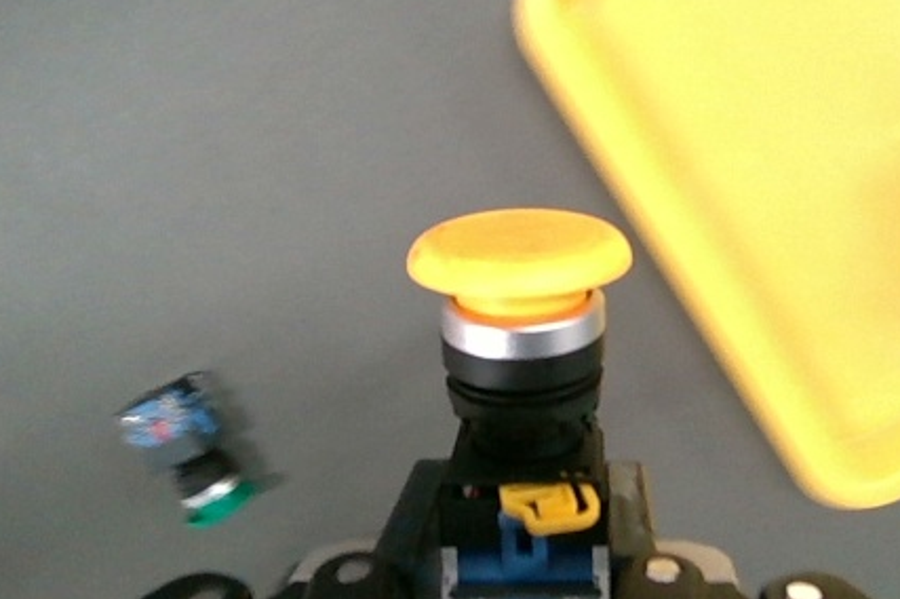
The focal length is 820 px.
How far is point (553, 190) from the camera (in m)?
0.42
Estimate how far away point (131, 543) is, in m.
0.48
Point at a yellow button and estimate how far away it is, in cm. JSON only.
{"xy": [509, 262], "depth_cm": 13.8}
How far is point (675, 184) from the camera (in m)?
0.41
